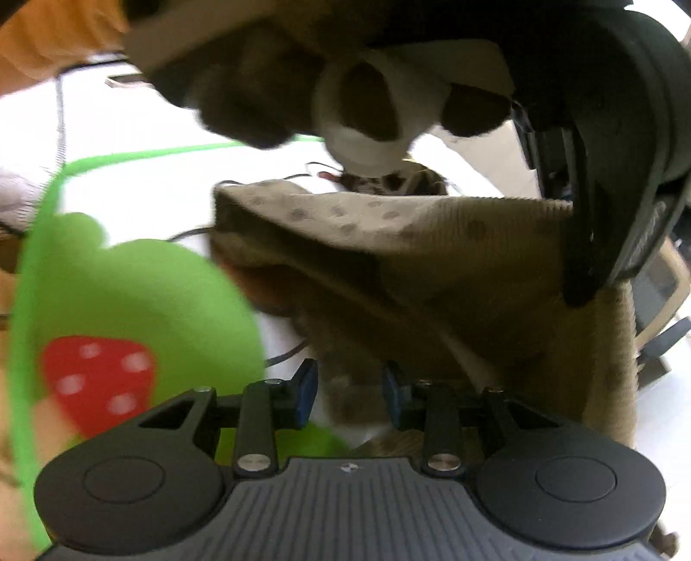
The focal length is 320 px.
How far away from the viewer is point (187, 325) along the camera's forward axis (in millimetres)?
139

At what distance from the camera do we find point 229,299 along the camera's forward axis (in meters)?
0.163

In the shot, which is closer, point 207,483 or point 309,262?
point 207,483

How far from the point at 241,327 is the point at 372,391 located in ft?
0.247

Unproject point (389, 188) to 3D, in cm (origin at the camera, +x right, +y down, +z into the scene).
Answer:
(4.8, -12.0, 36.6)

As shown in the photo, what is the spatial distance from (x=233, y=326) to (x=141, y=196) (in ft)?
0.398

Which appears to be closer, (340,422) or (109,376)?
(109,376)

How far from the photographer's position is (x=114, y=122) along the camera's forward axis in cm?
22.2

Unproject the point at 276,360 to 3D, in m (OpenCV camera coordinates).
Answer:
(-0.036, 0.034, 0.157)

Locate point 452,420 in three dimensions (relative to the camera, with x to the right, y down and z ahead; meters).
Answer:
(0.026, 0.032, 0.074)

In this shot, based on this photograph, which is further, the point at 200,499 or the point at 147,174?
the point at 147,174

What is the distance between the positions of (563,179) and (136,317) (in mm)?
224

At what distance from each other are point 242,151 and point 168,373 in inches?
9.35

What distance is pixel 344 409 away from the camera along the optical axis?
0.157 meters

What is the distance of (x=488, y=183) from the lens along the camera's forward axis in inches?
47.94

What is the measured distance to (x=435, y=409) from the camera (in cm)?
8.1

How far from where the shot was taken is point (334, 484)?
50 millimetres

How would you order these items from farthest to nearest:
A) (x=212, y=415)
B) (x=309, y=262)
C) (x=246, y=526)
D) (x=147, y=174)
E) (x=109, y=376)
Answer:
(x=147, y=174)
(x=309, y=262)
(x=109, y=376)
(x=212, y=415)
(x=246, y=526)

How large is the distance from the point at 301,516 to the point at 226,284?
5.71 inches

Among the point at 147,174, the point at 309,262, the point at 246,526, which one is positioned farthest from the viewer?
the point at 147,174

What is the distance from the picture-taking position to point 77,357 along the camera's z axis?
0.098m

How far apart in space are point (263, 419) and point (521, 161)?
1.553 metres

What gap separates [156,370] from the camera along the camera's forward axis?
117mm
